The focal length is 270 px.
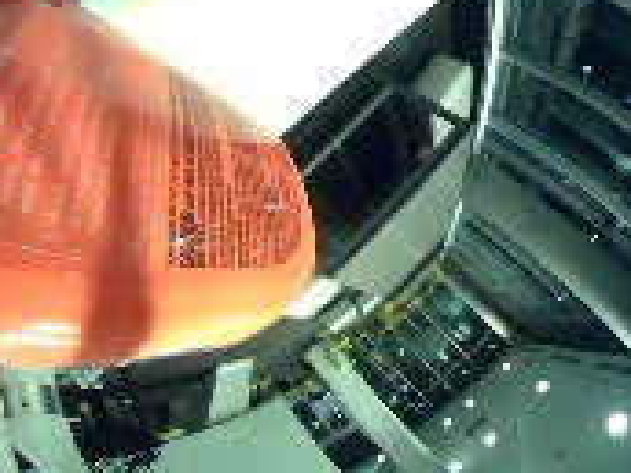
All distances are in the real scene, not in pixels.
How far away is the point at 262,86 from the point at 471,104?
224.4 cm

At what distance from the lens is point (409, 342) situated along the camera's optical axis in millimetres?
5204

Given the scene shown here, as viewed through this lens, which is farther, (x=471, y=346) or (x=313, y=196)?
(x=471, y=346)

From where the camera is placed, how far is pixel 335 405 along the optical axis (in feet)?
16.188

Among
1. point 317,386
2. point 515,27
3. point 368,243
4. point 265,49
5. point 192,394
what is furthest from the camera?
point 317,386

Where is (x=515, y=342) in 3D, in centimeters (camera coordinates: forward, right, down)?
(397.9, 329.2, 194.4)

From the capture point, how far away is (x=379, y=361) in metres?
5.266

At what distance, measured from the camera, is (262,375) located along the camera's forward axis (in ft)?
13.093

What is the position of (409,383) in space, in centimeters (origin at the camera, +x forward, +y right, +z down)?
(502.7, 178.4, 288.5)

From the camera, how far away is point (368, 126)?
161.1 cm

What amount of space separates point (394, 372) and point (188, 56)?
5.946 meters

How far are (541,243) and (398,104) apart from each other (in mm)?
2842

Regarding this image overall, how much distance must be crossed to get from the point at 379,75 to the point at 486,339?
198.86 inches

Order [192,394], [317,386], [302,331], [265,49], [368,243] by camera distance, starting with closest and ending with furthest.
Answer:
[265,49], [368,243], [192,394], [302,331], [317,386]

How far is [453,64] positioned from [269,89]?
1.756m

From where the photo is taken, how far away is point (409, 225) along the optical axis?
136.8 centimetres

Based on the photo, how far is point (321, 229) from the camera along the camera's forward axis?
84.13 inches

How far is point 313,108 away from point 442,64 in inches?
41.07

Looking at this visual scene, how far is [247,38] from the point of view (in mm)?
287

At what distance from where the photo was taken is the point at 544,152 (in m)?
2.330

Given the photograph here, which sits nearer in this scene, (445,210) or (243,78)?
(243,78)

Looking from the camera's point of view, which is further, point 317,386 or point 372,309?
point 317,386

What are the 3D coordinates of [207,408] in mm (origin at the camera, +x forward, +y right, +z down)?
(2654, -1093, 1906)
